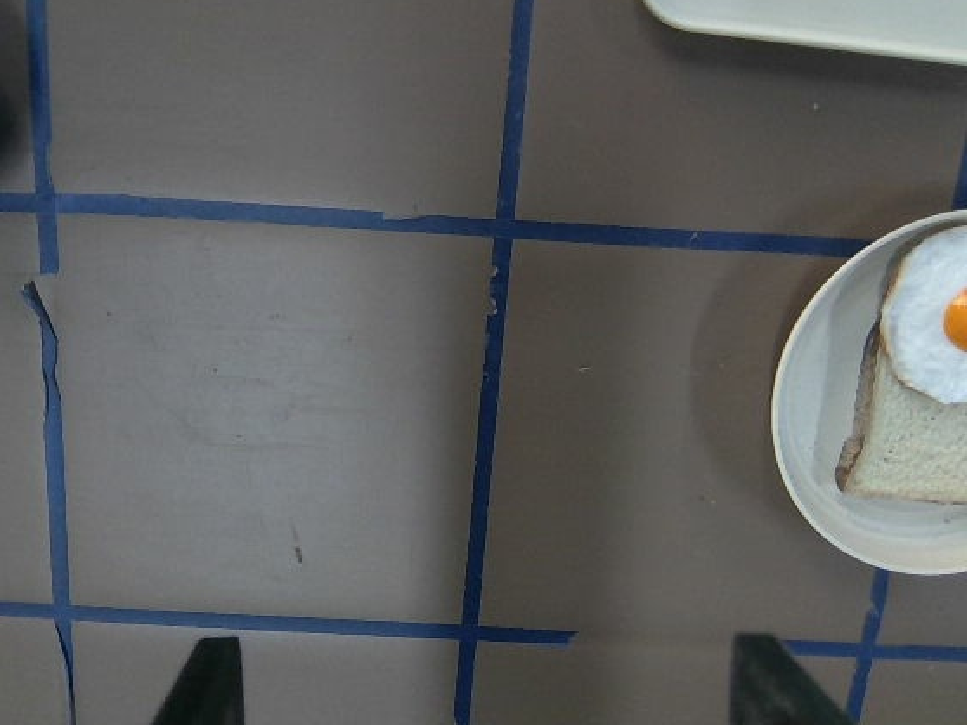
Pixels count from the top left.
What's the camera depth reading for the bread near <903, 451>? Report lengths in inches.
Answer: 17.1 inches
How far to the side of the end effector does the bread near <903, 451> lie? Report lengths in inches.
Answer: Right 9.9 inches
